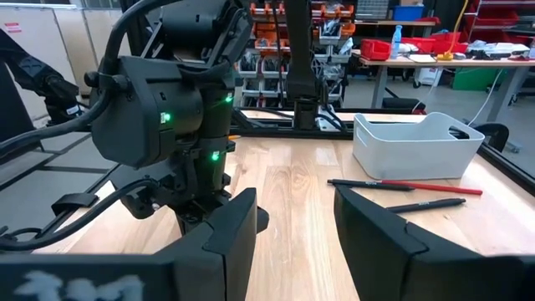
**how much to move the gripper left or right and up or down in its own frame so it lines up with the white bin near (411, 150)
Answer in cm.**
22.5 cm right and 9.9 cm down

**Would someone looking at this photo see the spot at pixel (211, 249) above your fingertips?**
No

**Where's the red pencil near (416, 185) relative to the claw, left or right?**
Right

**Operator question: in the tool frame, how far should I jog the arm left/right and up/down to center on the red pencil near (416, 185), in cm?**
24.0 cm right and 15.8 cm down

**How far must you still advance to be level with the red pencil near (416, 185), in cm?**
About 31.3 cm

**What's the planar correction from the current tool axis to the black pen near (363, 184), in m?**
0.149 m right and 0.157 m down

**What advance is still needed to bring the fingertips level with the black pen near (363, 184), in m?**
About 0.315 m

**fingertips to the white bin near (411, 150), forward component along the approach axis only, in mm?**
About 323 mm

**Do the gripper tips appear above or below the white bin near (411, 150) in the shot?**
Below

